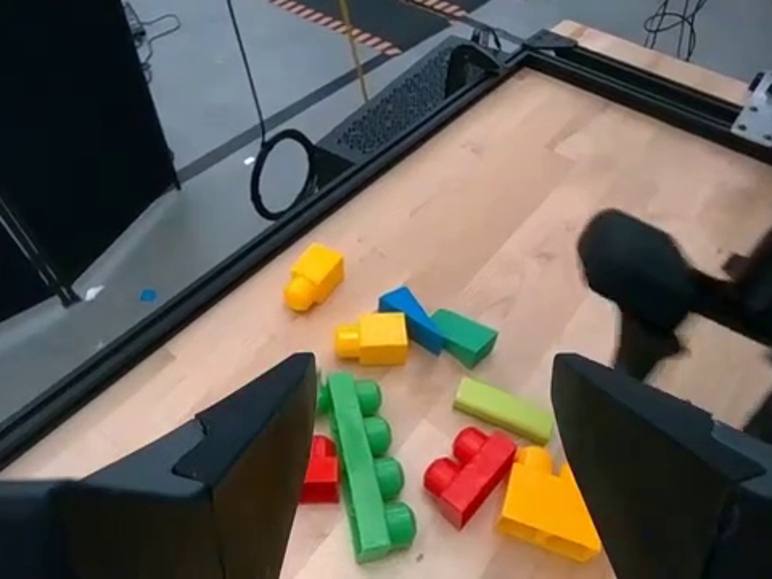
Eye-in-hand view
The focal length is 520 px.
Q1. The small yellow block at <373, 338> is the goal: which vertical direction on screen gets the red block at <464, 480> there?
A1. Up.

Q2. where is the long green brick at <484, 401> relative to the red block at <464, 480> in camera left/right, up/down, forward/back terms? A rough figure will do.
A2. 1 in to the right, 2 in up and 2 in forward.

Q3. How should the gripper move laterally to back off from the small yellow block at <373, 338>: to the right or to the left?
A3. Right.

